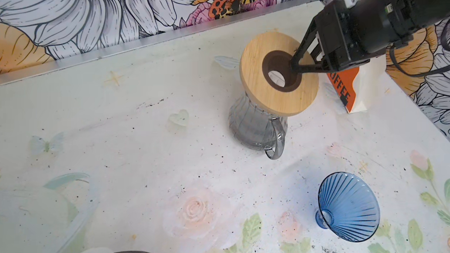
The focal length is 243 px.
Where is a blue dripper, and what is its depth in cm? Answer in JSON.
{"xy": [347, 208], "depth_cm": 38.2}
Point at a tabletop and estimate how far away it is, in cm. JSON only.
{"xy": [145, 135], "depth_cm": 40.5}
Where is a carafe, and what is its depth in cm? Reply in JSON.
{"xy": [250, 125], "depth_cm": 39.1}
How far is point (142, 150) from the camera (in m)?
0.393
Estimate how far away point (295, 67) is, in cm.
34.9
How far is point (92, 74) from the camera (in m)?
0.430
